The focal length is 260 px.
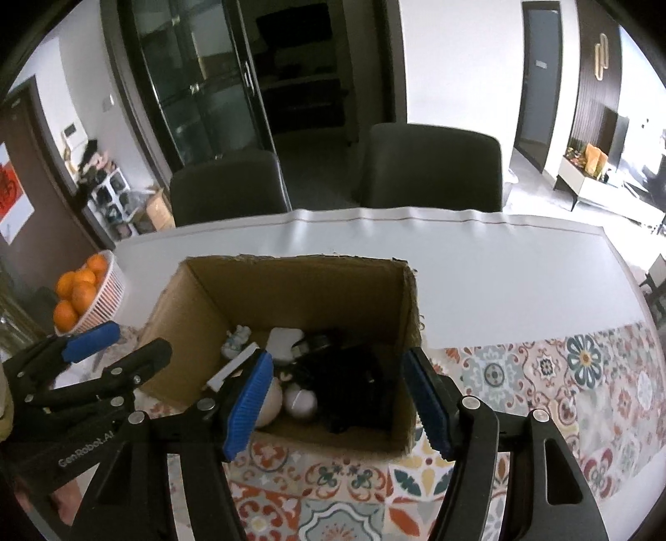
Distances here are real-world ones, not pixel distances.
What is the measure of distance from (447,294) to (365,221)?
0.213m

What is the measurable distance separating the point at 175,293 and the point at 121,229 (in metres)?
1.864

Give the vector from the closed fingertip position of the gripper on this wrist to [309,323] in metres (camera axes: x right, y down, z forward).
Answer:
(-0.032, 0.005, 0.163)

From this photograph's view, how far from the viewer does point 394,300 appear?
9.10 inches

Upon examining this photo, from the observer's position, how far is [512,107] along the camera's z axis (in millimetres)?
813

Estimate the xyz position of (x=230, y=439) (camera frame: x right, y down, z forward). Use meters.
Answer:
(-0.032, 0.045, 0.062)

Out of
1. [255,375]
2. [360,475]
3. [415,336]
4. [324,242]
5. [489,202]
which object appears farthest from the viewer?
[489,202]

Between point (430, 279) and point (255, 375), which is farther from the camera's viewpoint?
point (430, 279)

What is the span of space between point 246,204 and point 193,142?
1207mm

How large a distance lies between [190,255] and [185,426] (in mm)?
522

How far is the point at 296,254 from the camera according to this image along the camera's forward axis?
17.53 inches

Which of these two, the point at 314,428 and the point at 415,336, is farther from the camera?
the point at 314,428

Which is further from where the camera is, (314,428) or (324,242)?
(324,242)

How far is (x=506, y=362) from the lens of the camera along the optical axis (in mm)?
274

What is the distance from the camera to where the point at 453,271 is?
1.238 ft

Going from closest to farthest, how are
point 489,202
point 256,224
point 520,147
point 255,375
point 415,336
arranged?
1. point 255,375
2. point 415,336
3. point 256,224
4. point 489,202
5. point 520,147

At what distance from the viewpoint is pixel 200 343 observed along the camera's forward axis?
0.269m

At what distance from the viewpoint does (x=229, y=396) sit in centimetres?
7.8

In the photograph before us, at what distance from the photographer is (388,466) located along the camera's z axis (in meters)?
0.226

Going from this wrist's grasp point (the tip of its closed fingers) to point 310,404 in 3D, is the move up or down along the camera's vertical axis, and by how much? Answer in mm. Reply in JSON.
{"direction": "down", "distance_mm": 87}

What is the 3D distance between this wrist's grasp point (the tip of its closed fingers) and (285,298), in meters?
0.142

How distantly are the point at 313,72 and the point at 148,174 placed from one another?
201.1 cm

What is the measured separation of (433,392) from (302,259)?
16.3cm

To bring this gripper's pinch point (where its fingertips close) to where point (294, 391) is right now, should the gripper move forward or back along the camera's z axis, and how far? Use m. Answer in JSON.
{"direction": "forward", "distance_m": 0.127}

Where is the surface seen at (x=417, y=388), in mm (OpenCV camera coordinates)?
(31, 38, 89)

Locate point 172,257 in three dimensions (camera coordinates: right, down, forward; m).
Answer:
(-0.375, -0.066, 0.499)

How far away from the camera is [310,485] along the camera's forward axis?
22.1 centimetres
